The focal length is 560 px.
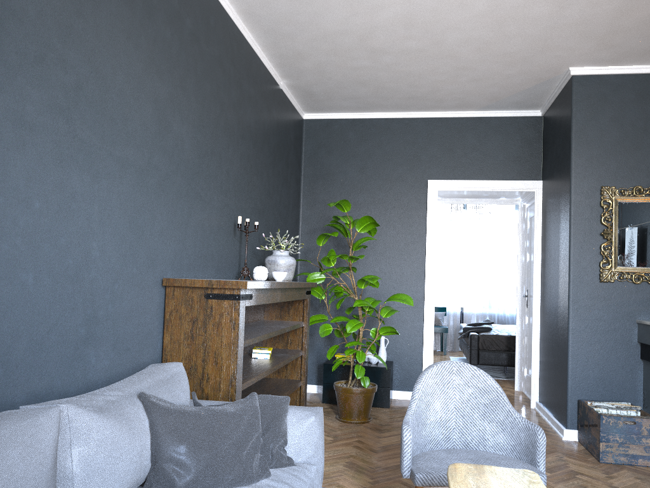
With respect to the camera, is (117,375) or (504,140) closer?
(117,375)

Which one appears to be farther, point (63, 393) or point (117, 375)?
point (117, 375)

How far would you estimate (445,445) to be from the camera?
271cm

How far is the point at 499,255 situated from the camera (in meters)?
10.1

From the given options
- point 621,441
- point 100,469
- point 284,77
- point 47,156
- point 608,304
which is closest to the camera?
point 100,469

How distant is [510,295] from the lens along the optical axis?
1000cm

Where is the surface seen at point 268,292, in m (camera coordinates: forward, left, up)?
(3.38, 0.34, -0.24)

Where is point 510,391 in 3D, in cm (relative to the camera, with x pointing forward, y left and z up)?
(649, -214, -159)

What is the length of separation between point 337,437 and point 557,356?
207 centimetres

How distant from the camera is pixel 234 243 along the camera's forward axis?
4.03 meters

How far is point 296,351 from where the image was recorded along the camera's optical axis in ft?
14.9

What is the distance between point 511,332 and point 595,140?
144 inches

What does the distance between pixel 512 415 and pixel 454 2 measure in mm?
2564

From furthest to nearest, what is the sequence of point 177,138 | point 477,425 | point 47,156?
point 177,138 > point 477,425 > point 47,156

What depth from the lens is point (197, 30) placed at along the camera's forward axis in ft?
10.8

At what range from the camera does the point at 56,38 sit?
2.04 meters

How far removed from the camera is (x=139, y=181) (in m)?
2.66

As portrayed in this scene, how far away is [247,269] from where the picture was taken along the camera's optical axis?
385 cm

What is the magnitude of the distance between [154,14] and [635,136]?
3.77 m

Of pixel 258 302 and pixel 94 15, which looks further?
pixel 258 302

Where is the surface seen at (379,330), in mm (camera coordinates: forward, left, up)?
(4764, -465, -657)

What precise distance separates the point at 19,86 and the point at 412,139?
4579mm

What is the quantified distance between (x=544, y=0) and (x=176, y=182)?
2545 mm
